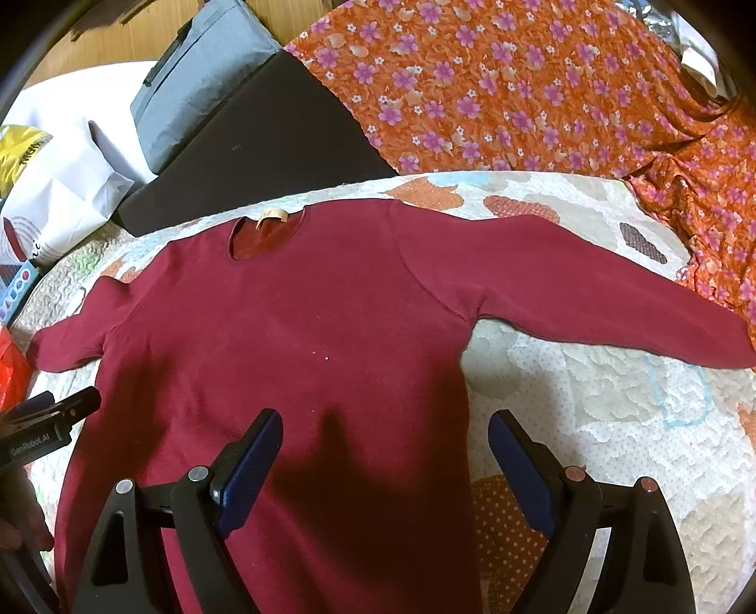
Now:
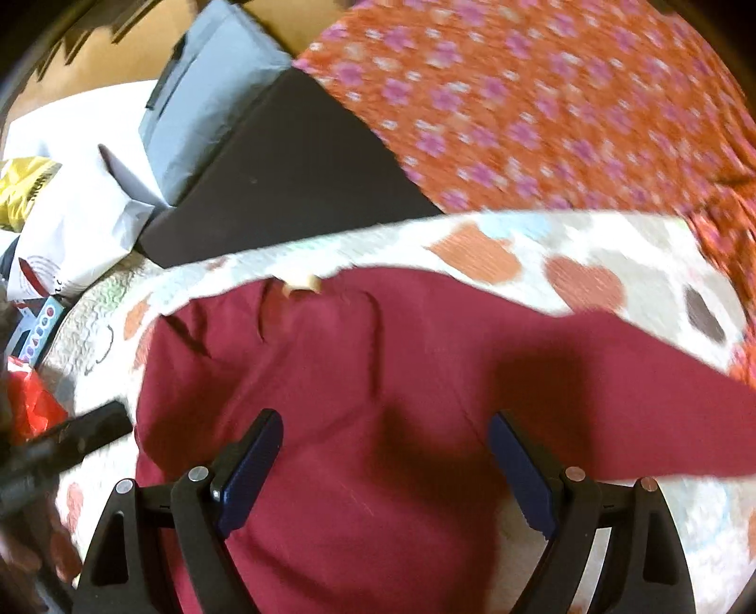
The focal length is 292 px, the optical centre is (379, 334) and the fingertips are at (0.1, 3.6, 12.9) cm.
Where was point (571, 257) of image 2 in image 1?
[510, 197]
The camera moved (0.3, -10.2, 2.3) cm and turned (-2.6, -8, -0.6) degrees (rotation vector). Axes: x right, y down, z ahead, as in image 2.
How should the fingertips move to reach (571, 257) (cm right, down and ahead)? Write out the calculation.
In image 1: (510, 197)
Lens distortion: too large to triangulate
Estimated depth ≈ 25.4 cm
Right of the camera ≈ 20.4 cm
Down from the camera ≈ -8.2 cm
From the fingertips = (right, down, depth) - fingertips = (20.4, -8.2, 25.4) - (0.1, 3.6, 12.9) = (20.3, -11.8, 12.5) cm
Between the fingers? no
